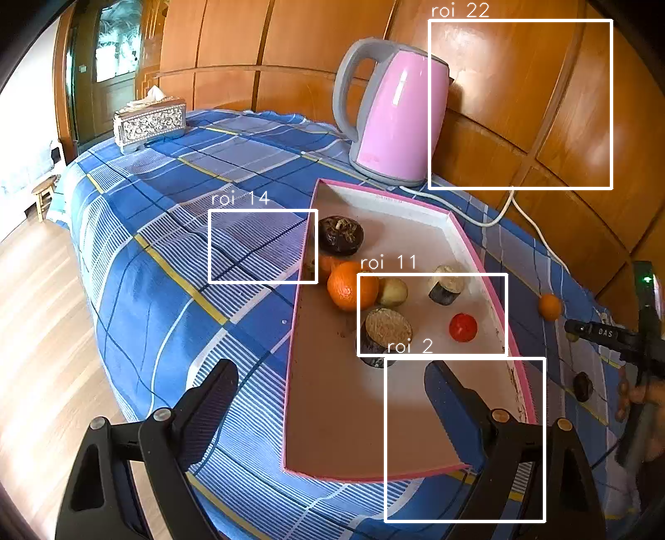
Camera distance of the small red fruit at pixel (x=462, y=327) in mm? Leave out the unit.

189

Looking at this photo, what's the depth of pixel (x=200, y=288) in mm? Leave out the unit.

186

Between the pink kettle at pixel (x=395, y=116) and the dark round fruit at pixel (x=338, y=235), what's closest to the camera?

dark round fruit

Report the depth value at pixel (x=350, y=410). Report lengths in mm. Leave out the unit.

149

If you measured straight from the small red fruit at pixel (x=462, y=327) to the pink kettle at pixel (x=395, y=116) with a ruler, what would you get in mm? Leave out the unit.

311

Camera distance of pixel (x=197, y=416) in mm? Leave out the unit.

68

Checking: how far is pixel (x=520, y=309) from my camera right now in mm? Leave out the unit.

265

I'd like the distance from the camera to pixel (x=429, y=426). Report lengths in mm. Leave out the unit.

149

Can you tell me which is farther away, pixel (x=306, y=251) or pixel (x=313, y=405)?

pixel (x=306, y=251)

